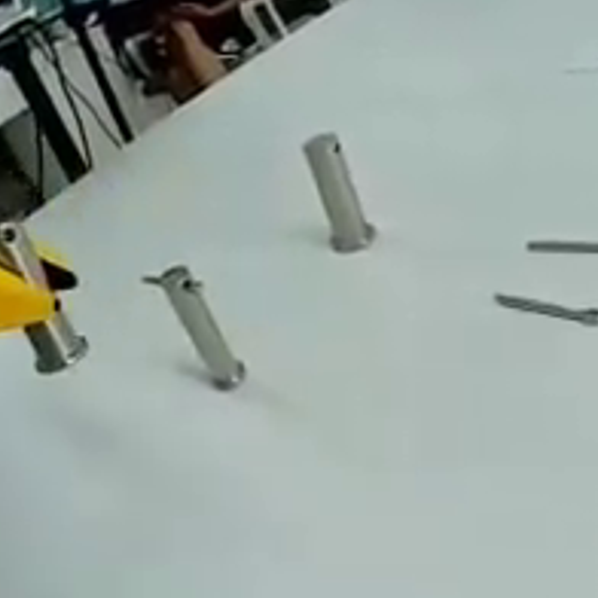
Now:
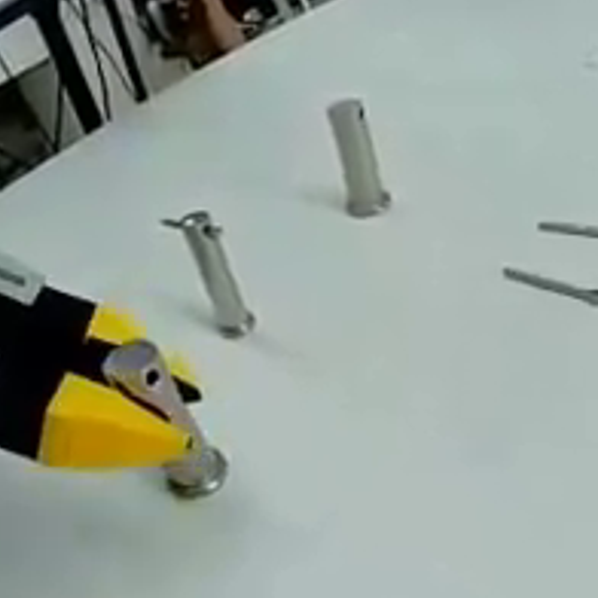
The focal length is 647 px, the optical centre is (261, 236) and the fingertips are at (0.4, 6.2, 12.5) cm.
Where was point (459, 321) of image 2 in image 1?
[448, 353]
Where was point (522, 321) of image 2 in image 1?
[513, 347]
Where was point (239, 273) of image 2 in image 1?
[223, 325]
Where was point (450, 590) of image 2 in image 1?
out of view
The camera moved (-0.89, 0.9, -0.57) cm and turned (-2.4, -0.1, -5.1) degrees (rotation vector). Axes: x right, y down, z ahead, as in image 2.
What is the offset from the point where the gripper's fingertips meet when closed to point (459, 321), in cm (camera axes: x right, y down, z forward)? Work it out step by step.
Same point in image 1: (448, 353)
Lens distortion: too large to triangulate
Depth ≈ 27.0 cm
Right of the camera ≈ 8.6 cm
Down from the camera ≈ 3.7 cm
Offset = (right, down, depth) − fingertips = (8.6, 3.7, 27.0) − (0.4, 6.2, 12.5) = (8.2, -2.5, 14.5) cm
Between the fingers? no
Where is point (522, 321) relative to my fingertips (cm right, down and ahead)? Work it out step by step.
Same point in image 1: (513, 347)
Lens distortion: too large to triangulate
Depth ≈ 25.7 cm
Right of the camera ≈ 11.0 cm
Down from the camera ≈ 3.6 cm
Offset = (right, down, depth) − fingertips = (11.0, 3.6, 25.7) − (0.4, 6.2, 12.5) = (10.6, -2.6, 13.2) cm
Between the fingers? no
